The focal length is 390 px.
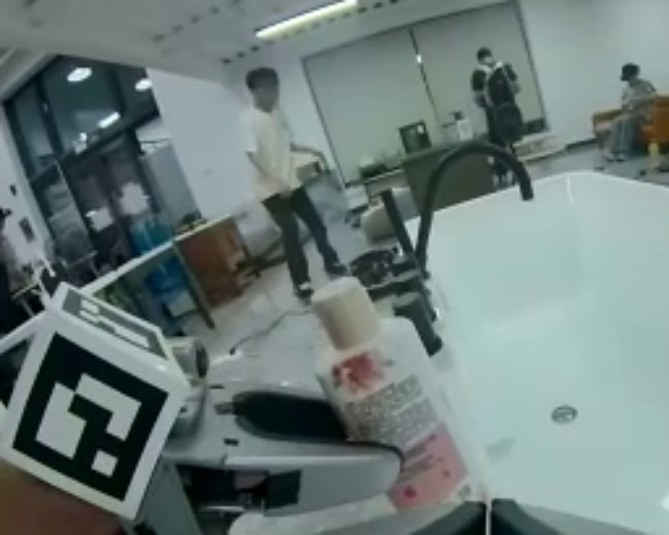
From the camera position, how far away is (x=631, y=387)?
768 millimetres

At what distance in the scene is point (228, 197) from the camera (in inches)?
271.67

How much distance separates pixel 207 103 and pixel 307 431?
23.157 ft

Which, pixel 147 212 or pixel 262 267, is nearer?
pixel 262 267

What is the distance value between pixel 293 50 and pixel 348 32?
84.7 centimetres

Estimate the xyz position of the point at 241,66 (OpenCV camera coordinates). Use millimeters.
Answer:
(-1547, -3020, 6145)

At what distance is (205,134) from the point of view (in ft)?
21.807

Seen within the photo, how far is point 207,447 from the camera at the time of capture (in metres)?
0.184

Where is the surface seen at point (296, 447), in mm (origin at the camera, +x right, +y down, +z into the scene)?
(-23, 90, 199)

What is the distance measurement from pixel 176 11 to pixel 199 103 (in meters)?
2.619

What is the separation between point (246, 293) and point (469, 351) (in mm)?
3330

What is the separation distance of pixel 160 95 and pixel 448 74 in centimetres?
454.7

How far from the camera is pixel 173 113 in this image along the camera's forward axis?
6.640 m

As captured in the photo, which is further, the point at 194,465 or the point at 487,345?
the point at 487,345

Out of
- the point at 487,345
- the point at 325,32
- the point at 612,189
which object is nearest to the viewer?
the point at 612,189

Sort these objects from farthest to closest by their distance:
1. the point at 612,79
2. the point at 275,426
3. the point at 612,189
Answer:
the point at 612,79 → the point at 612,189 → the point at 275,426

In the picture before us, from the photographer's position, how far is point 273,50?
5.954 meters

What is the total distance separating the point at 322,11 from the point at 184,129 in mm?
3186

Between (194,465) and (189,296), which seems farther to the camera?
(189,296)

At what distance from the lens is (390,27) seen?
542.1cm

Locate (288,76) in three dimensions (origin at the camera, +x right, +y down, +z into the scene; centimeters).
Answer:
(-80.5, -282.9, 603.6)

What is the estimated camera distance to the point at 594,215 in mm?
1106

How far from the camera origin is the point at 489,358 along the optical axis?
1197 mm
